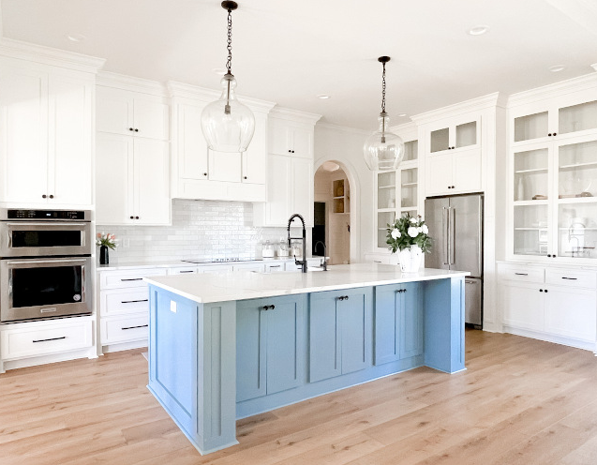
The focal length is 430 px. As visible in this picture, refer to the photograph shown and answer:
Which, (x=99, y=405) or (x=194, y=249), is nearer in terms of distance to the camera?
(x=99, y=405)

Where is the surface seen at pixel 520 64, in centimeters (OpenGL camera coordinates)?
(220, 167, -423)

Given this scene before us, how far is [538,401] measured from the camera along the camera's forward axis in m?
3.12

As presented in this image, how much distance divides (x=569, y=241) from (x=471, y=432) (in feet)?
10.3

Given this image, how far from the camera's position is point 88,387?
132 inches

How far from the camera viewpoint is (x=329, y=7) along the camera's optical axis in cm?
314

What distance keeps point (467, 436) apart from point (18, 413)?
2.94 m

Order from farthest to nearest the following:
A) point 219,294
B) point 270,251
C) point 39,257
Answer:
point 270,251
point 39,257
point 219,294

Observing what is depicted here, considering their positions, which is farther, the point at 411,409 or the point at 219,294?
the point at 411,409

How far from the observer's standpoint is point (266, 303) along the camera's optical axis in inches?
112

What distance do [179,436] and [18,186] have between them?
271 centimetres

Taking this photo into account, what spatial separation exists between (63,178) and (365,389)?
330 centimetres

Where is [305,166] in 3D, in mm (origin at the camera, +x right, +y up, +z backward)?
(94, 941, -6059)

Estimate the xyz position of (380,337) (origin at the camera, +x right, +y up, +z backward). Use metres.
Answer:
(0.68, -0.87, -3.52)

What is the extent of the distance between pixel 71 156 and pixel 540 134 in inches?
203

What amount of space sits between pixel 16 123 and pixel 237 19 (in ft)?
7.20

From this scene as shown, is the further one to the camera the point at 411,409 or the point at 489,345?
the point at 489,345

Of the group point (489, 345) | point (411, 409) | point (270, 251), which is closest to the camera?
point (411, 409)

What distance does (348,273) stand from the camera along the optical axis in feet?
11.9

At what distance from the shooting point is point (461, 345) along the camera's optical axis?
3788 millimetres

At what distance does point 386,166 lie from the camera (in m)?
3.84

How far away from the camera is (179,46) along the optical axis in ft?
12.5

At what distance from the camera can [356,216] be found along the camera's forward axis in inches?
278
